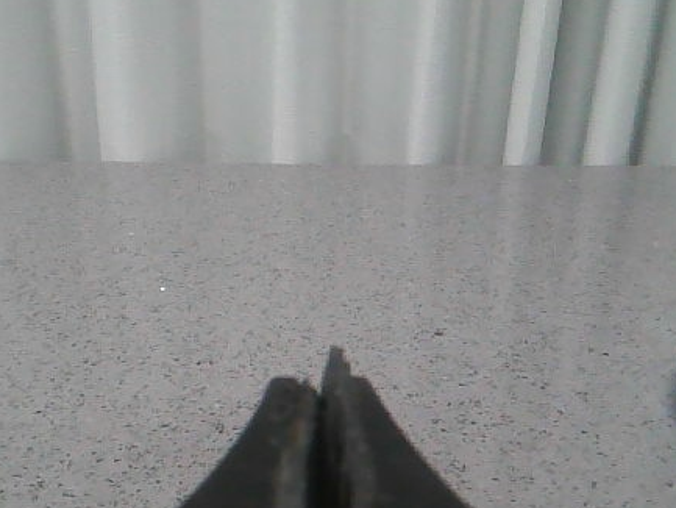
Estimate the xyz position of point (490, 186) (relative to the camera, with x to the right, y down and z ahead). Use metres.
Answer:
(0.144, -0.063, 0.727)

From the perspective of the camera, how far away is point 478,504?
1.119 feet

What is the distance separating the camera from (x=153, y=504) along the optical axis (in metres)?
0.34

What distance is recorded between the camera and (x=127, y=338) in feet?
1.51

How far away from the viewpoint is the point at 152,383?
0.42 metres

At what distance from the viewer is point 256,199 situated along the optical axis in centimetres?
68.2

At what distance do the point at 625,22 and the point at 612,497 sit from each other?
53.8 centimetres

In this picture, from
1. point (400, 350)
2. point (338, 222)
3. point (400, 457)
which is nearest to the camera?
point (400, 457)

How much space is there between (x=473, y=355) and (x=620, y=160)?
0.44 m

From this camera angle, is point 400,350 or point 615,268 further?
point 615,268

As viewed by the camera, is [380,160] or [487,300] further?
[380,160]

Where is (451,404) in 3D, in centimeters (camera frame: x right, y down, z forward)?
(6.1, 8.0, 40.8)

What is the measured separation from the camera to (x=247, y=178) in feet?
2.41

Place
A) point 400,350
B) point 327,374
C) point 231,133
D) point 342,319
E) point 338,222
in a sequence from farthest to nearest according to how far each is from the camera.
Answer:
point 231,133 → point 338,222 → point 342,319 → point 400,350 → point 327,374

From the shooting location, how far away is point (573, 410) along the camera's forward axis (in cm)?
40.7

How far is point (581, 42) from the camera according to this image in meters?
0.77

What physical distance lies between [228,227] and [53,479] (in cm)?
30.5

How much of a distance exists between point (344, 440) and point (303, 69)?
2.235 ft

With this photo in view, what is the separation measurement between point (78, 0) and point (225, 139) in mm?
187

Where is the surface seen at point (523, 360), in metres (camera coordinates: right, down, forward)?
(0.108, 0.062, 0.450)

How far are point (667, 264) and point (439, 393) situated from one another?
10.01 inches

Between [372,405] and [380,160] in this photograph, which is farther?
[380,160]

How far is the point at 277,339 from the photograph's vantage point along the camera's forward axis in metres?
0.46
